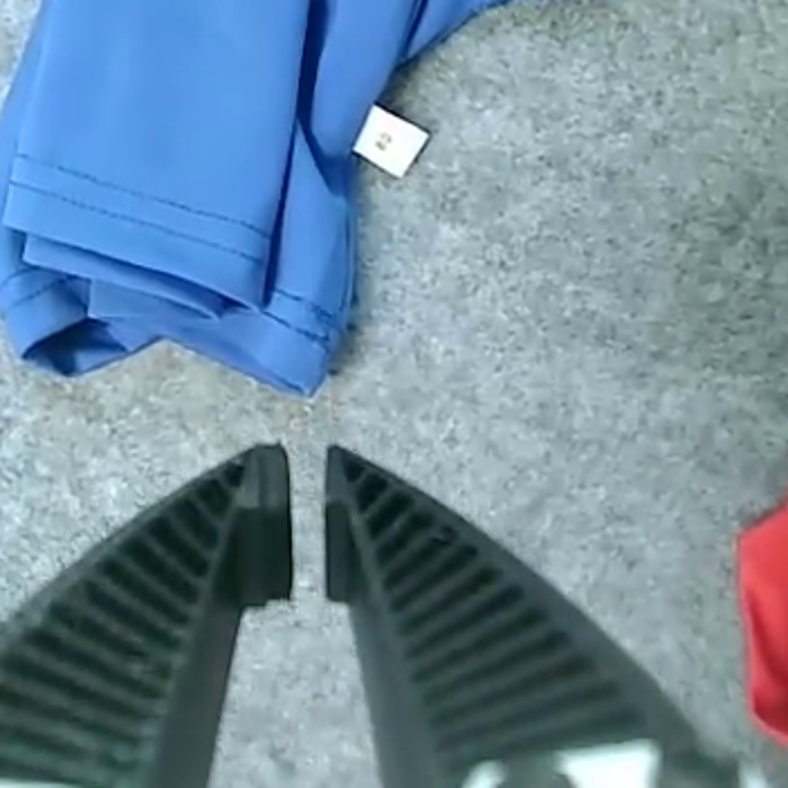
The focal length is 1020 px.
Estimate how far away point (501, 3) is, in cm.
21.5
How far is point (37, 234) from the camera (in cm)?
20.2
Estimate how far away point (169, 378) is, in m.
0.228
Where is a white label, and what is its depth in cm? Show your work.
Position in the image: (389, 140)
Endpoints: (362, 129), (416, 156)
Span in the image = √((416 − 362)² + (156 − 129)²) = 60 px
Real span ≈ 1.3 cm
Distance = focal length × real span / span in the image = 1020 × 1.3 / 60 = 22.1 cm
